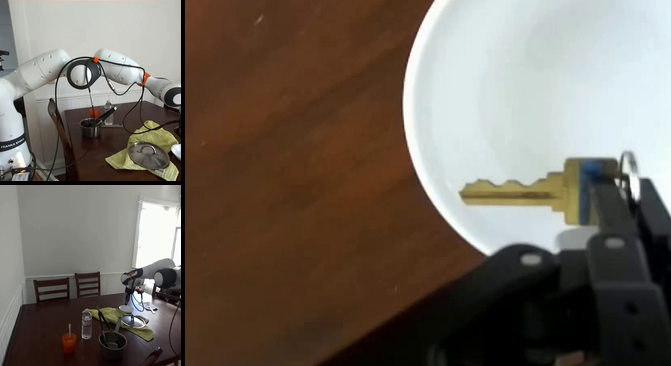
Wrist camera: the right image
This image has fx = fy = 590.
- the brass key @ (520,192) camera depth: 163 mm.
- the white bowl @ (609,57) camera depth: 200 mm.
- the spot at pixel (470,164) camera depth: 219 mm.
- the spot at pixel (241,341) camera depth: 311 mm.
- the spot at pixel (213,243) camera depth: 282 mm.
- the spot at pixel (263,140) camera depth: 250 mm.
